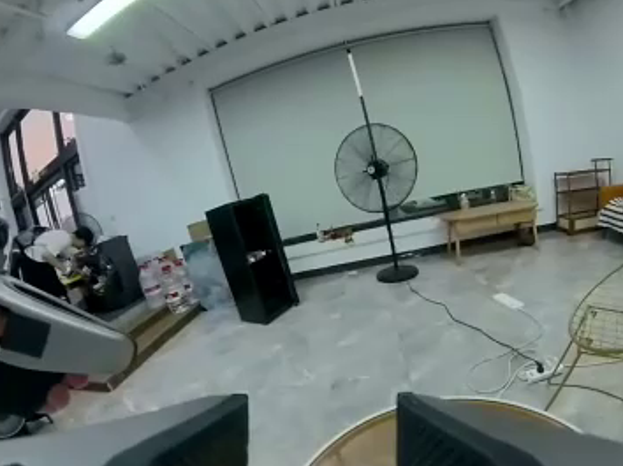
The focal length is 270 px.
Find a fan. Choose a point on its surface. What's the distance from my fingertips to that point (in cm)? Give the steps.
Where the fingertips would meet: pixel (303, 395), depth ≈ 10.7 cm
Fan: pixel (377, 169), depth ≈ 225.2 cm
Ahead = object depth - fingertip depth = 225.2 - 10.7 = 214.5 cm
Right of the fingertips ≈ 51.2 cm
Down from the fingertips ≈ -94.1 cm
Straight-line distance = sqrt(ahead^2 + right^2 + down^2) = sqrt(214.5^2 + 51.2^2 + (-94.1)^2) = 239.8 cm
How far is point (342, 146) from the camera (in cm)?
229.2
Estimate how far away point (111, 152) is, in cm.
308.5
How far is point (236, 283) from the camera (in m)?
2.226
